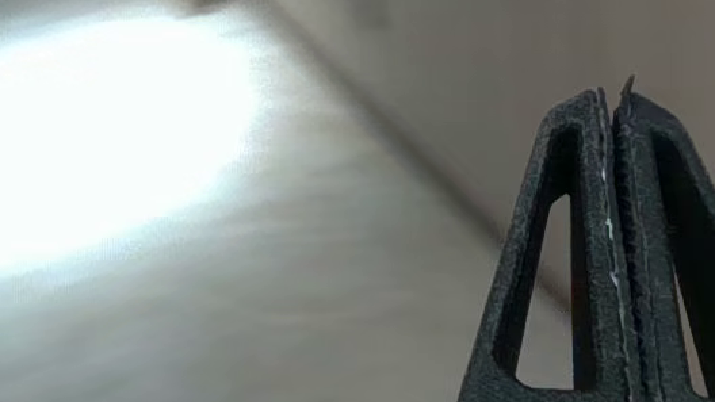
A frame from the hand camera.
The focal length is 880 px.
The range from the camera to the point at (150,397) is 1377 millimeters.
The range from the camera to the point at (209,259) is 1523 millimeters.
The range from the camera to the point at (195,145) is 1743 millimeters.
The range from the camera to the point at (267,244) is 1498 millimeters.
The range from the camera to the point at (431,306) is 1286 millimeters.
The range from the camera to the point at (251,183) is 1615 millimeters.
